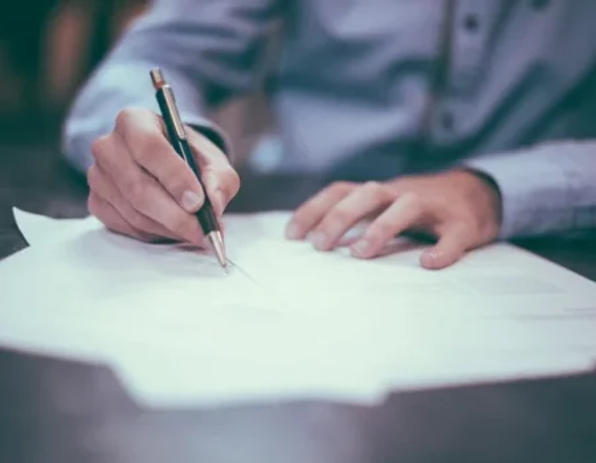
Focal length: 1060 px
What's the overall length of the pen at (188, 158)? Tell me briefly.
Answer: 0.133 m.
